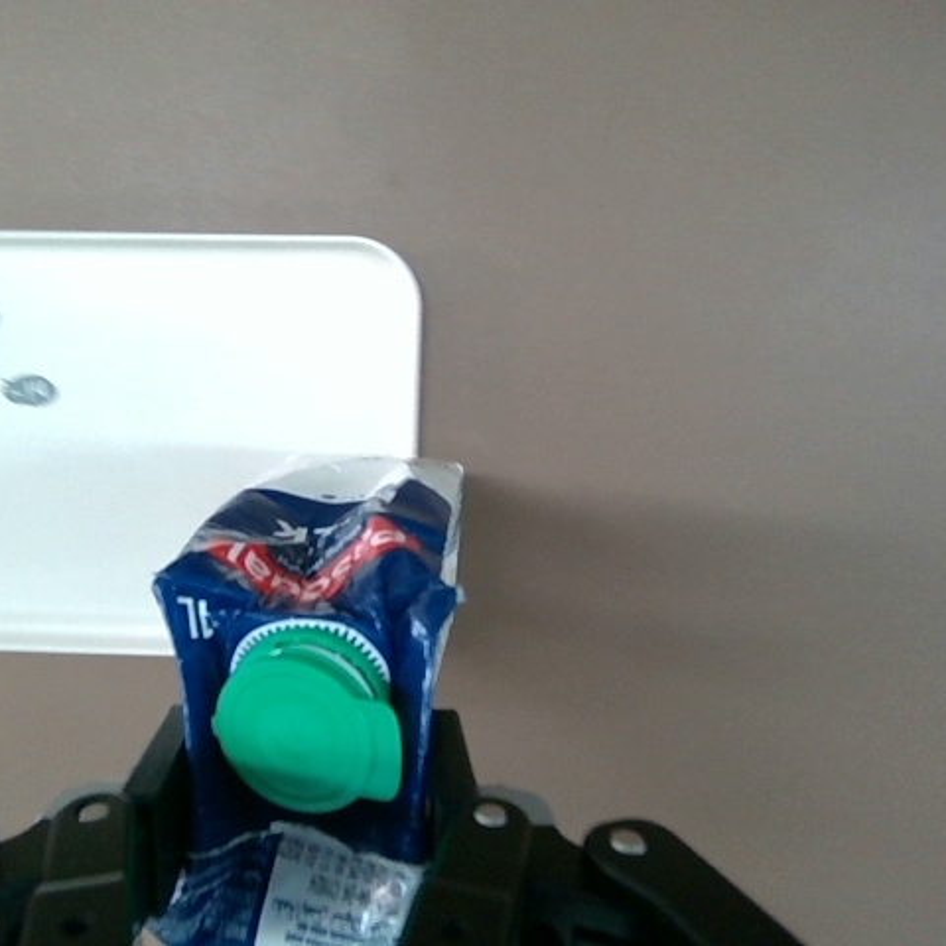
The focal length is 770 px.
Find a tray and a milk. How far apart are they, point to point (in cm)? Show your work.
Tray: pixel (125, 515), depth: about 41.7 cm
Milk: pixel (312, 673), depth: about 12.5 cm
Offset across the image: about 12.4 cm
Depth offset = 41.7 - 12.5 = 29.2 cm
Distance = sqrt(offset across the image^2 + depth offset^2) = sqrt(12.4^2 + 29.2^2) = 31.7 cm
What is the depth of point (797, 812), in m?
0.438
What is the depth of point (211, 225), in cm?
38.9
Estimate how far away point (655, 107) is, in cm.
37.3
